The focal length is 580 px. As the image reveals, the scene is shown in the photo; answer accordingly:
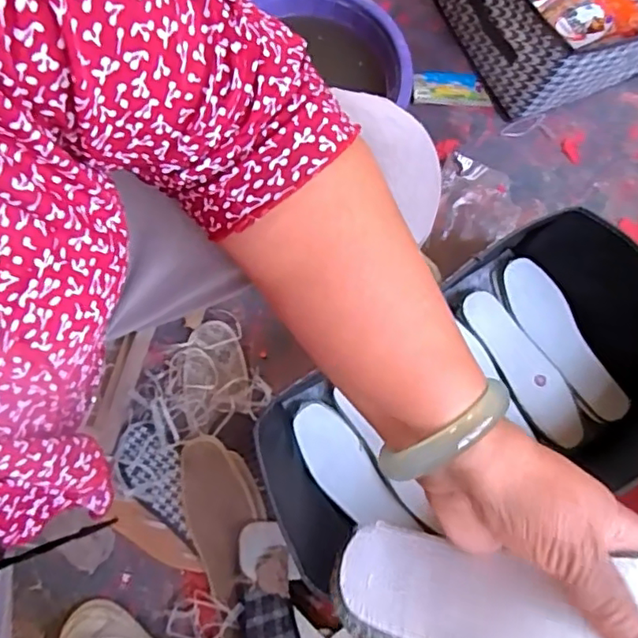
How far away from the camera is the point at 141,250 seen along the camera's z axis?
406mm

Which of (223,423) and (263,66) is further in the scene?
(223,423)

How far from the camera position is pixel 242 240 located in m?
0.30

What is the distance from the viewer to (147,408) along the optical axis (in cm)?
76.6

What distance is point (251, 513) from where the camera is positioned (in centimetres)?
74.6

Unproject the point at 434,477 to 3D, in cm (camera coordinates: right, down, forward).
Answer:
(5.7, 7.5, 30.3)

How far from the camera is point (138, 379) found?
79.0 cm

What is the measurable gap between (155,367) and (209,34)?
2.015 ft

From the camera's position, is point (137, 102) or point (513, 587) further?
point (513, 587)

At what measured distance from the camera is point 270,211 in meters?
0.29

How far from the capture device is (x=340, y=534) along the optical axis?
0.72 meters

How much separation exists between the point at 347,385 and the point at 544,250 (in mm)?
558

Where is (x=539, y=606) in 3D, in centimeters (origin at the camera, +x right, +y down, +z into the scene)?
(10.5, 13.3, 30.3)

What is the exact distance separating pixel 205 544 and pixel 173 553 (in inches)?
1.69

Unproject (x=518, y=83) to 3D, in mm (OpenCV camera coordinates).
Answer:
(292, -344, 809)

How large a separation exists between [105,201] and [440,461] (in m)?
0.20

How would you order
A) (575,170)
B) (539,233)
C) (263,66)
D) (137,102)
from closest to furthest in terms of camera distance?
(137,102), (263,66), (539,233), (575,170)

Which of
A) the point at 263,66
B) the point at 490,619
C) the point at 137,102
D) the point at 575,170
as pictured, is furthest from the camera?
the point at 575,170

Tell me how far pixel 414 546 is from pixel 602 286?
0.53 m

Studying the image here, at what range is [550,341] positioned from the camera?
803 millimetres

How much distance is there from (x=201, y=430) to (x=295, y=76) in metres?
0.57

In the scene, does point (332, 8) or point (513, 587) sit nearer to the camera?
point (513, 587)

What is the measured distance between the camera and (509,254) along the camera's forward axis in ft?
2.68
